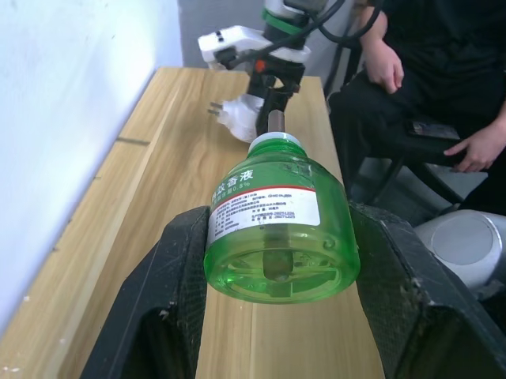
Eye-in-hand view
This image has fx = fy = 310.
How wide is the bottle at (x=277, y=230) from the gripper's point of view? Reply in plain English.
Answer: 4 centimeters wide.
What is the maximum extent of the bottle at (x=277, y=230)? Reply in plain English.
Answer: Approximately 6 centimeters.
How far does the camera sit from the heater at (x=241, y=118)? Reply in plain English.
Answer: Close to 37 centimeters.
What's the camera depth reading for the seated person at (x=443, y=80)? Reply in plain English.
Answer: That's 87 centimeters.
